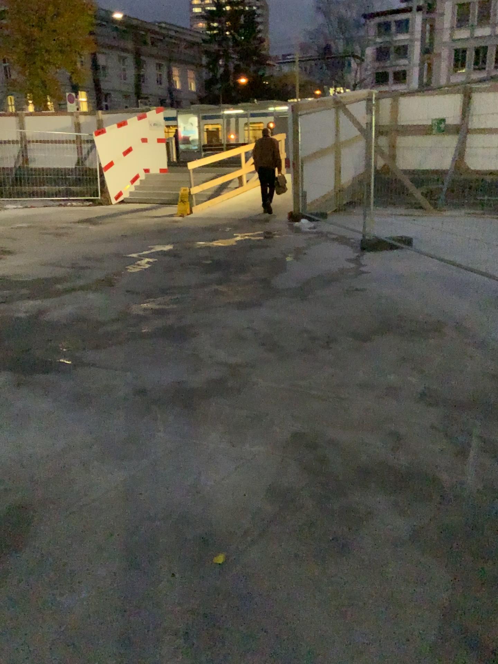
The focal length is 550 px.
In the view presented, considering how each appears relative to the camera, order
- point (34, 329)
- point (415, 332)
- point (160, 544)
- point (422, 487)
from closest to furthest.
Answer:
point (160, 544)
point (422, 487)
point (415, 332)
point (34, 329)

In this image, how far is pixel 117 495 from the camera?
2479mm

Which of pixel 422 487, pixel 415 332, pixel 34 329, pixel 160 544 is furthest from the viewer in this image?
pixel 34 329

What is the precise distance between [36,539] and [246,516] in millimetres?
857

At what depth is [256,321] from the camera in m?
4.72

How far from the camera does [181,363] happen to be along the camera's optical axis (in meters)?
3.91

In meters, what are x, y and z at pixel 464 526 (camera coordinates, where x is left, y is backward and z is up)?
(-0.86, -2.19, -0.81)

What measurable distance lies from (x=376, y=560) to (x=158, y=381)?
77.8 inches

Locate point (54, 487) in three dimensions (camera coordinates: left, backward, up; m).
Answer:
(0.90, -2.56, -0.76)

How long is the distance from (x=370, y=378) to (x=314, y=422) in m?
0.70

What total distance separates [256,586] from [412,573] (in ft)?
1.85

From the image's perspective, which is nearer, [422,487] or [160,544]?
[160,544]

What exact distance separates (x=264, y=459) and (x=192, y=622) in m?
0.99

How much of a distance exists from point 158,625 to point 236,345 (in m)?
2.55

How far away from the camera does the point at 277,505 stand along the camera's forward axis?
2.37m

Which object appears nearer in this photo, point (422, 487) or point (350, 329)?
point (422, 487)

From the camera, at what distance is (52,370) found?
3.88 metres

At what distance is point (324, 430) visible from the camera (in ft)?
9.71

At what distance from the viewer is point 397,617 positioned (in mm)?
1814

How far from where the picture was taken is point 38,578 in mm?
2018

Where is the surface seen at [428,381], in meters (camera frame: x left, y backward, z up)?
(-1.14, -3.48, -0.36)

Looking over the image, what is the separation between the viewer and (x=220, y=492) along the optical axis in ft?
8.13
